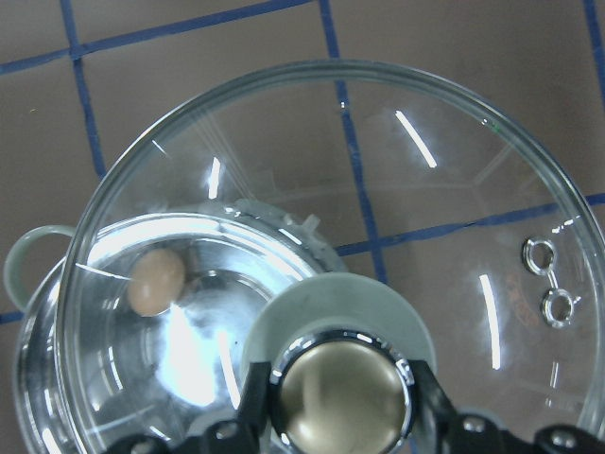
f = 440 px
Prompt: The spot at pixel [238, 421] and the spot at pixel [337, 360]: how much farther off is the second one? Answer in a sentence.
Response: The spot at pixel [337, 360] is farther by 22 mm.

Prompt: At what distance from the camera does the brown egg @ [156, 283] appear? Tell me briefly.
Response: 266 mm from the camera.

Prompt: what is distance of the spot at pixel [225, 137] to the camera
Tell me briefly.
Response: Roughly 413 mm from the viewpoint.

